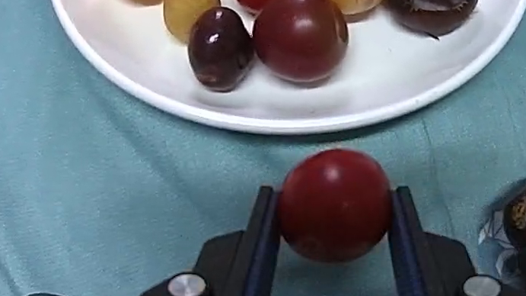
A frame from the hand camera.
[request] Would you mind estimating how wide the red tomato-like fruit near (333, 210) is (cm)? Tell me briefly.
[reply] Looks like 2.8 centimeters.
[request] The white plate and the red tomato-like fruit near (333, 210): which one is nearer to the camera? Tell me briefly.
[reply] The red tomato-like fruit is in front.
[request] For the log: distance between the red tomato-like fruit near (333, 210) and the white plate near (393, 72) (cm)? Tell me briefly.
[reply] Close to 10.8 centimeters.
